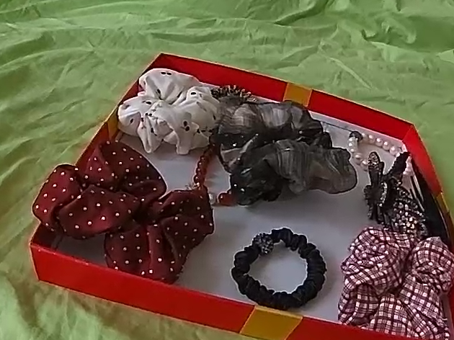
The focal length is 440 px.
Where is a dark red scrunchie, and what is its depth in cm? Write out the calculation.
Position in the image: (117, 197)
Endpoints: (55, 169), (192, 248)
Span in pixels = √((192 - 55)² + (248 - 169)²) = 158 px
Real span ≈ 9.2 cm
Distance from the camera = focal length × real span / span in pixels = 440 × 9.2 / 158 = 25.6 cm
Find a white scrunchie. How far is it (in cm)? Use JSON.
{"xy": [172, 109], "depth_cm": 30.1}
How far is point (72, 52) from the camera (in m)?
0.418
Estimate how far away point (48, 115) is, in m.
0.351
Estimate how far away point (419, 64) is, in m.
0.557
